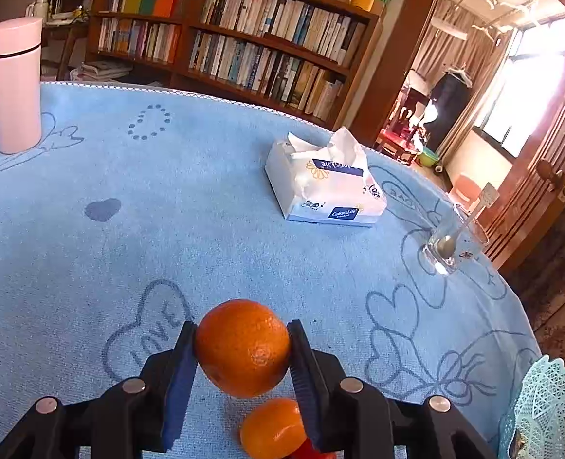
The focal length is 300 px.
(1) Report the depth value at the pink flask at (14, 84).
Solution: 18.6 cm
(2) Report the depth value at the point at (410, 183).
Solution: 47.3 cm
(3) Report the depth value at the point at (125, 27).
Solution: 126.4 cm
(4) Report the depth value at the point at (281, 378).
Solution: 10.4 cm
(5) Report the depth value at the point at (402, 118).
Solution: 277.4 cm
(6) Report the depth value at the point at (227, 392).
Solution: 10.1 cm
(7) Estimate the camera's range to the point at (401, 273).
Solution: 31.2 cm
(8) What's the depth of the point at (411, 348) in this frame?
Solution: 24.3 cm
